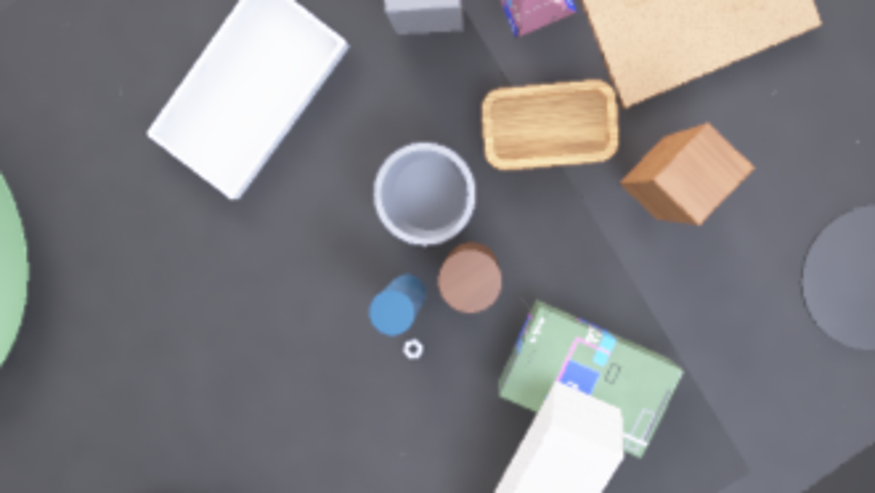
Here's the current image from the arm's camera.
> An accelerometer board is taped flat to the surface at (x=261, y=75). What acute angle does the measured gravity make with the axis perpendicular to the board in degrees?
0°
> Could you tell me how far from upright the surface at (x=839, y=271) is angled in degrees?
90°
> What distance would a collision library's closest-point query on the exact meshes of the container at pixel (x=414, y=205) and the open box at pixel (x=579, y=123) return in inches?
0.6in
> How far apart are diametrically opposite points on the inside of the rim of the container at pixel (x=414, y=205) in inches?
1.9in
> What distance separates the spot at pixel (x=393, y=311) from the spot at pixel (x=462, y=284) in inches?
1.5in
